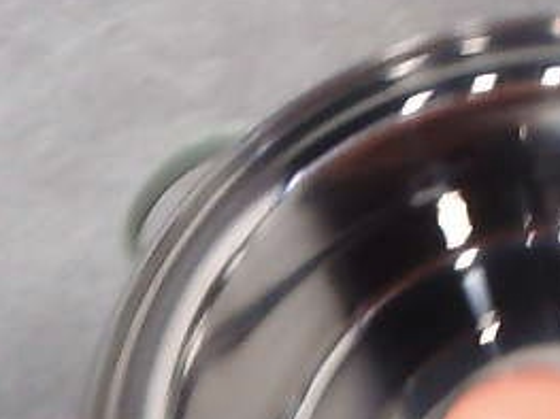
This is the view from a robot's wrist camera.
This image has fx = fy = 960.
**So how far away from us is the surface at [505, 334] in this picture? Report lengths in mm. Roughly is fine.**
344

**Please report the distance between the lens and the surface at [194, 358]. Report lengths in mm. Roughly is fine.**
287

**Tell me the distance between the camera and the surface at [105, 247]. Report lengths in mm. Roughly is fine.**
507

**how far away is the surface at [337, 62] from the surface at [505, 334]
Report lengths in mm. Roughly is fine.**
236

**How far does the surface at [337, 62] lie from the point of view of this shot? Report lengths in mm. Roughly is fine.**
536

